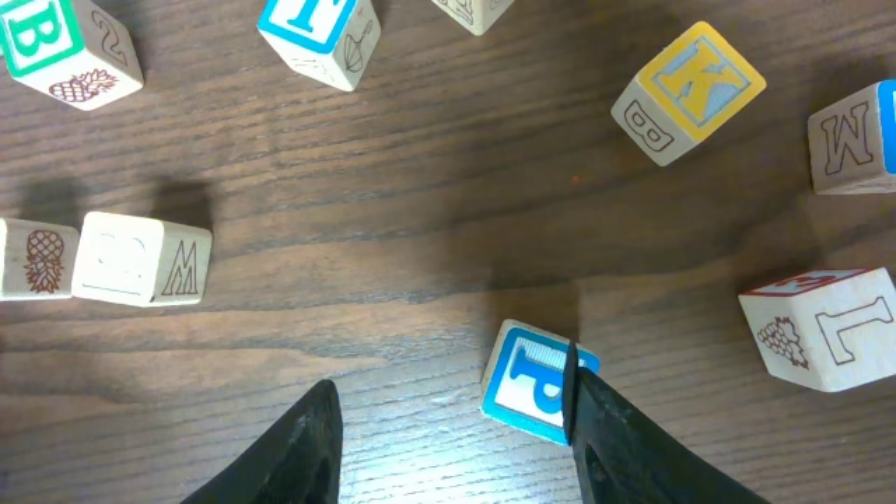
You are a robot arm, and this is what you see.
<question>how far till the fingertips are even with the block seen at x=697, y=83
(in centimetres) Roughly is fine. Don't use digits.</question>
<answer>eight centimetres</answer>
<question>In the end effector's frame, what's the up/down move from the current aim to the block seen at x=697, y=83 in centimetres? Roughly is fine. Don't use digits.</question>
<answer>six centimetres up</answer>
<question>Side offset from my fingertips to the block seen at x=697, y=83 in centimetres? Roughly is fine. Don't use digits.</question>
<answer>eight centimetres to the right</answer>
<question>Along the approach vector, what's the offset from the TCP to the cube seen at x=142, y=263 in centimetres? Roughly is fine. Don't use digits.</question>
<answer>seven centimetres</answer>
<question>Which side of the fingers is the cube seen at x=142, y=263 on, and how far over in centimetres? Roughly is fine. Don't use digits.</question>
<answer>ten centimetres to the left</answer>
